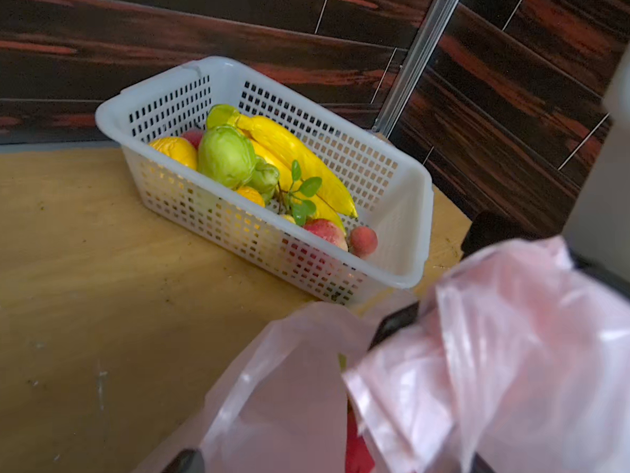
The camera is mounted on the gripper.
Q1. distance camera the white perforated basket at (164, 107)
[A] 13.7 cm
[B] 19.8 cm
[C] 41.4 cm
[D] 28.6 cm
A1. [C] 41.4 cm

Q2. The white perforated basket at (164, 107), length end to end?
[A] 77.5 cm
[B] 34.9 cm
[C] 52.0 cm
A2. [B] 34.9 cm

